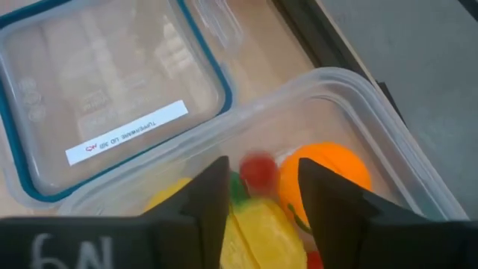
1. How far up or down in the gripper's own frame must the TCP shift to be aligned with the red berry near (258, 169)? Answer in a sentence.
It's 2.2 cm down.
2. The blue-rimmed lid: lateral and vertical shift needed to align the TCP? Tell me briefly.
Roughly 11.1 cm left and 2.8 cm up.
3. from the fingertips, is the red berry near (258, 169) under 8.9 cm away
Yes.
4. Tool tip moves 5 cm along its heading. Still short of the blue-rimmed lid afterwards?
Yes.
